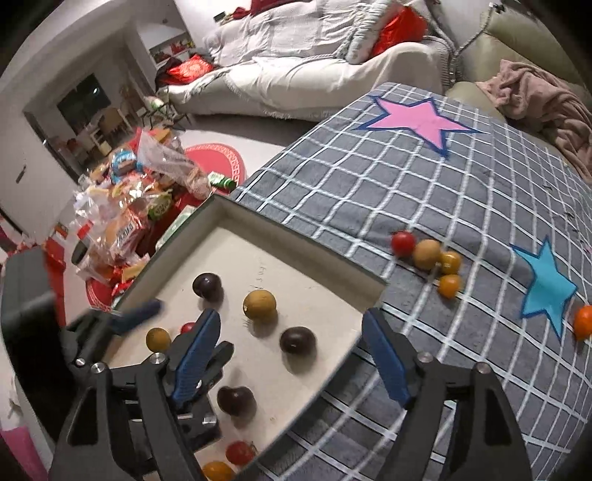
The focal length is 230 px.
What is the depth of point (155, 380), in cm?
5.8
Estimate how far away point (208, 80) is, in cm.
140.6
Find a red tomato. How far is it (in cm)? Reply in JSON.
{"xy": [402, 241], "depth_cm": 18.0}
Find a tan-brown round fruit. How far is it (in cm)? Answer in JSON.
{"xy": [259, 304], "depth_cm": 17.3}
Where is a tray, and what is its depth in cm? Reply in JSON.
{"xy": [321, 291], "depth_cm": 19.1}
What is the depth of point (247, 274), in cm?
21.7
